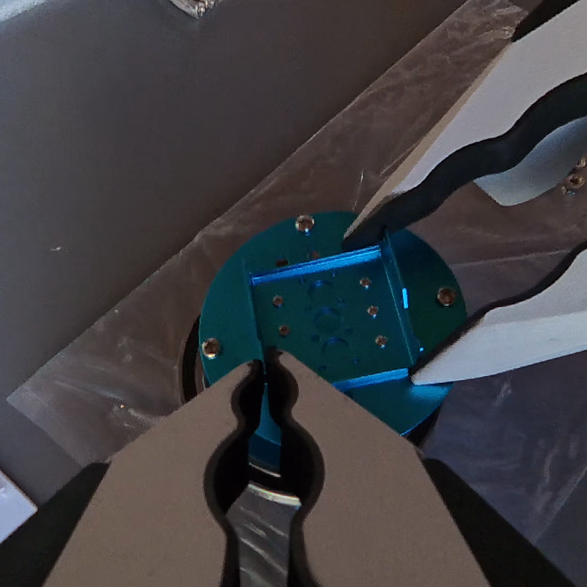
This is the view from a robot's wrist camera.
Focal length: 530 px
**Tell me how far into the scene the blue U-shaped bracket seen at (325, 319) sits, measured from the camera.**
about 16.5 centimetres

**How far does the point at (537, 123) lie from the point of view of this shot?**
about 15.7 centimetres

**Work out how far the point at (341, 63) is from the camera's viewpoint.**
about 29.5 centimetres

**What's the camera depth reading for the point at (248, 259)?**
about 17.6 centimetres

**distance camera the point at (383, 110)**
about 27.8 centimetres

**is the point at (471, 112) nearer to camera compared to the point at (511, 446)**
yep

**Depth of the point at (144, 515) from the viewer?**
about 7.7 centimetres

